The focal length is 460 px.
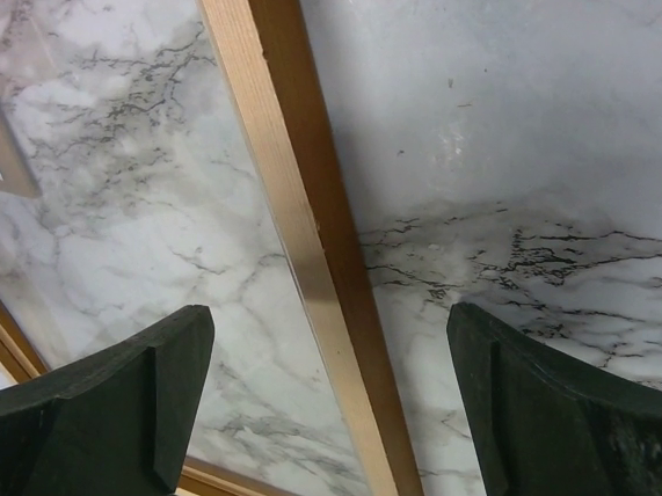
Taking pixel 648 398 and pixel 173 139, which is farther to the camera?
pixel 173 139

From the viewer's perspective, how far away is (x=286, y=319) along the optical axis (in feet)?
0.638

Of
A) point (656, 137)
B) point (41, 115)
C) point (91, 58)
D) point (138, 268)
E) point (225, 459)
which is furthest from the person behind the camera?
point (225, 459)

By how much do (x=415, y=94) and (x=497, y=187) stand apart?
3.3 centimetres

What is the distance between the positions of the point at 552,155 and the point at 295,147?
6.5cm

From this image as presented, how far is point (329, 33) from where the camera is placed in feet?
0.396

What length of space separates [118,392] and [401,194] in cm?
9.0

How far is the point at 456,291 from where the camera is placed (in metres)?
0.146

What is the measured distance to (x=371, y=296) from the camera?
0.163 metres

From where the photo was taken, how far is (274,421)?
249mm

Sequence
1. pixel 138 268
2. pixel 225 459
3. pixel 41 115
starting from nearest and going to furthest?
pixel 41 115 → pixel 138 268 → pixel 225 459

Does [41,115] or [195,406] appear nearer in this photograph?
[195,406]

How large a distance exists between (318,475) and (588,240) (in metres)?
0.209

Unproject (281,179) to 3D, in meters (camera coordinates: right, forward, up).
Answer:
(-0.013, 0.125, 0.019)

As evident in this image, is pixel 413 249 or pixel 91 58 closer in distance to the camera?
pixel 413 249

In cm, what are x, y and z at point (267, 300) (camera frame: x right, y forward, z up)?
(-2.7, 19.4, -2.2)

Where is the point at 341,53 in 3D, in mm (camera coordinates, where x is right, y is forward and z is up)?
(3, 122, 52)

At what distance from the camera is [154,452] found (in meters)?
0.106

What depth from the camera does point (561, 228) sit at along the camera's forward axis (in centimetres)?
11.9

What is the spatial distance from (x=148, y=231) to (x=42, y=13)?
0.293 ft

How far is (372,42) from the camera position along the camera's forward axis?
0.117 meters

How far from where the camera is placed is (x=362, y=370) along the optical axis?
0.155 metres

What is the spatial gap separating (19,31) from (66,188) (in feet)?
0.227
